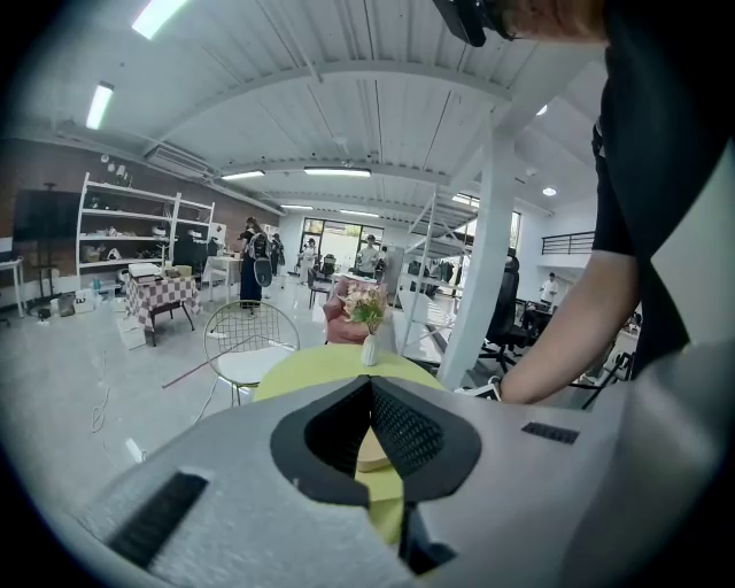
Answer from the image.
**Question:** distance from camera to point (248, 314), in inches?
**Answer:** 98 inches

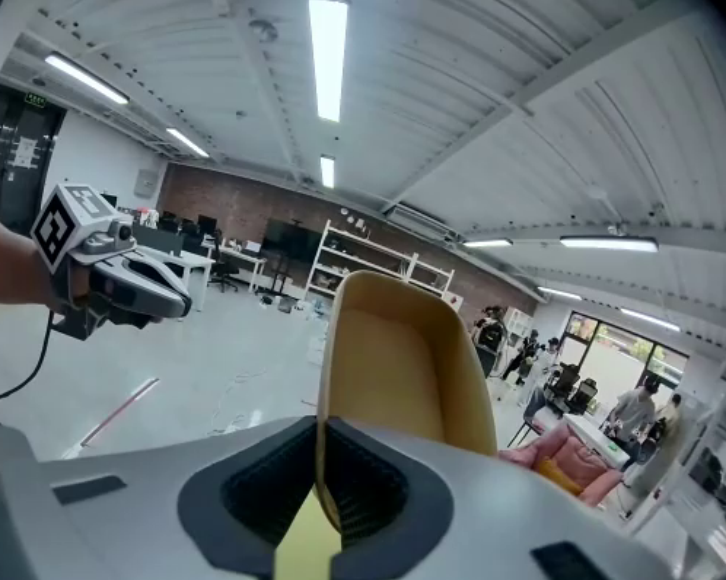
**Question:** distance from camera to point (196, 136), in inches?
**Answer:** 114 inches

